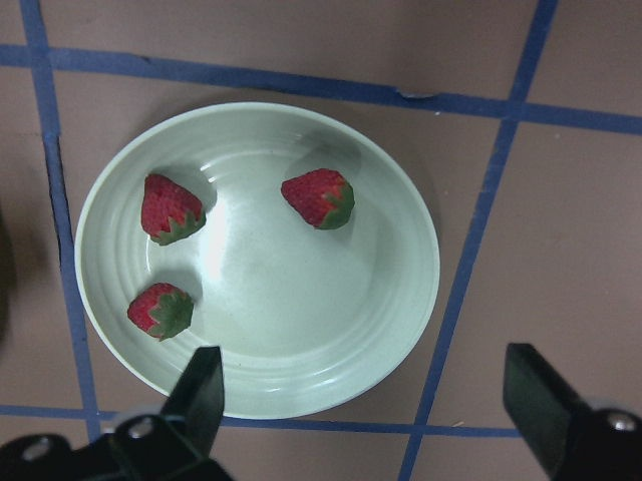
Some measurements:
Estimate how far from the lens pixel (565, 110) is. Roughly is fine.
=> 25 cm.
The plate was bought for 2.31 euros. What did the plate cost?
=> 2.31 euros
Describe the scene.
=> A pale round plate holding three red strawberries with green leafy tops rests on a brownish tiled surface with blue lines. Two dark gripper fingers reach in from the bottom corners of the view. A dark shape is partly visible at the left edge.
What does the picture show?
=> It shows three strawberries on a pale round plate, seen from above with a gripper's dark fingers at the bottom.
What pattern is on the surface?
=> It has a grid of blue lines on a brownish background.
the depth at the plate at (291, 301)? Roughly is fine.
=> 29 cm.
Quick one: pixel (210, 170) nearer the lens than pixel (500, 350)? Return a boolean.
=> True
